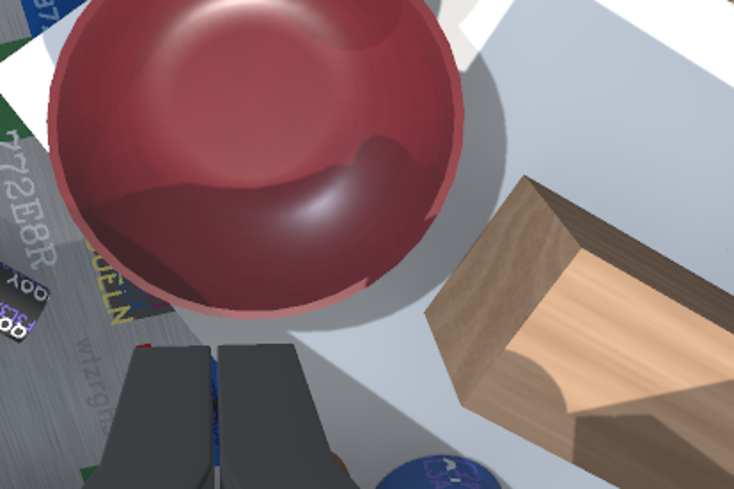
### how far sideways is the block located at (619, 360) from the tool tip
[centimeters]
12.2 cm right

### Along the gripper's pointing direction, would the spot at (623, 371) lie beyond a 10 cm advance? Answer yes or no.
yes

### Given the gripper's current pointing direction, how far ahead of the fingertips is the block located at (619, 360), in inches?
6.5 in

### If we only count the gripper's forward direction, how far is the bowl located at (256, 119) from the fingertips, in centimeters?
21.9 cm

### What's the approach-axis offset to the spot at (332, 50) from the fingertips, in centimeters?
21.8 cm

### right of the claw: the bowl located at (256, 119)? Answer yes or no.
yes

